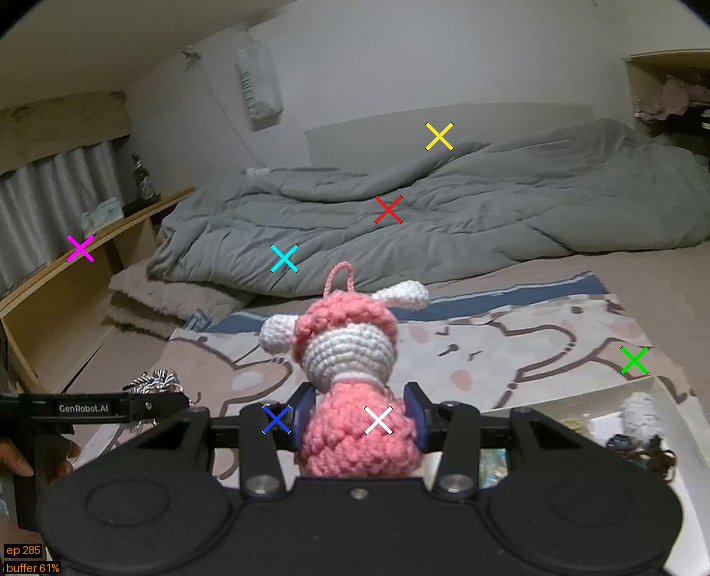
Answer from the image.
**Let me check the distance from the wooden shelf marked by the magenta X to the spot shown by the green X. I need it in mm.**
1318

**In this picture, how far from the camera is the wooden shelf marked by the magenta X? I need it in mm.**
711

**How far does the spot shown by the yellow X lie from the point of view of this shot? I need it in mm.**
1064

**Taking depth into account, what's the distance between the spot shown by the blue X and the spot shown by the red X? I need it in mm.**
900

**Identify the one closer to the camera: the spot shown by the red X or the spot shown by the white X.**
spot shown by the white X

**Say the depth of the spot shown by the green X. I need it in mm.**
364

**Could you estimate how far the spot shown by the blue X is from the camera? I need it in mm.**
100

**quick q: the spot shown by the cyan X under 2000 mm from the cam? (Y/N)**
Y

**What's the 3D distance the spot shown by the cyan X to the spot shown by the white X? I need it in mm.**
742

